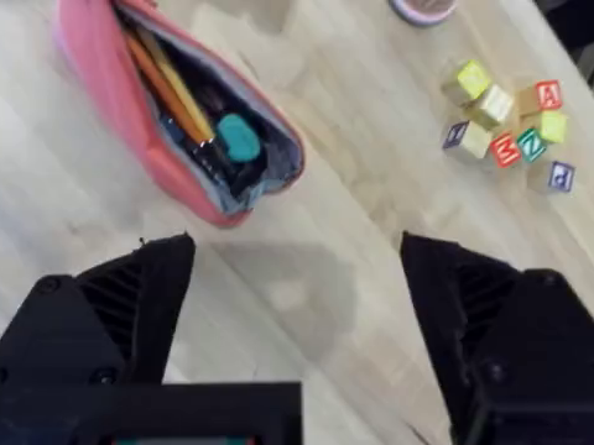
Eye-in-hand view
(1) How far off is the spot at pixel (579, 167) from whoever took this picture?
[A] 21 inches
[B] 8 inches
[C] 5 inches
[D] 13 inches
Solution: A
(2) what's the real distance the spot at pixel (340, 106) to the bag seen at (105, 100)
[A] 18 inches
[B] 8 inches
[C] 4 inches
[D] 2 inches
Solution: B
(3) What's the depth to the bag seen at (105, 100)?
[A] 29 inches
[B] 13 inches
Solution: B
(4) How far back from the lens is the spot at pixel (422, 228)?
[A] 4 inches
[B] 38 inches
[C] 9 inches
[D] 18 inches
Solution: D
